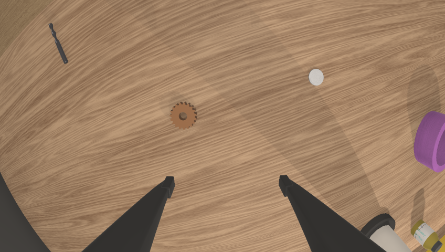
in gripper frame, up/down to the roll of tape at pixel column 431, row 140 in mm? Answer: 3 millimeters up.
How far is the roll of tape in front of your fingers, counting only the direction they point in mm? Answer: Around 57 millimeters to go.
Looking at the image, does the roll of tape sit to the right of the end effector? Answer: yes
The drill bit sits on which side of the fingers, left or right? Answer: Pretty sure it's left.
